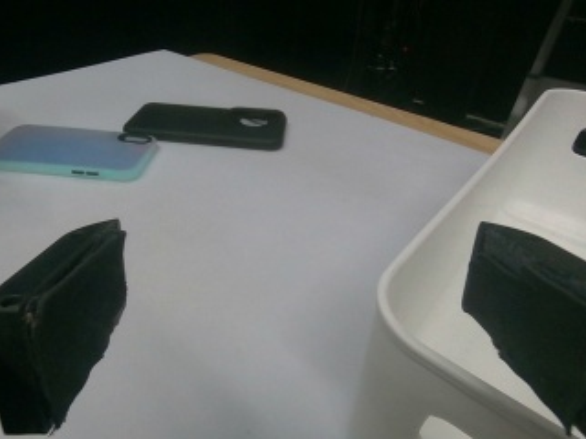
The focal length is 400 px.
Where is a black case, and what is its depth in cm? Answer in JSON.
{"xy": [206, 125], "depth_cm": 41.2}
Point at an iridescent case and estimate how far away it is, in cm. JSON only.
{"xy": [68, 152], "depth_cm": 36.0}
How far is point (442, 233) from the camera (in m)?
0.157
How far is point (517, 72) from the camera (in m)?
1.476
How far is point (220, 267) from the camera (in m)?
0.259
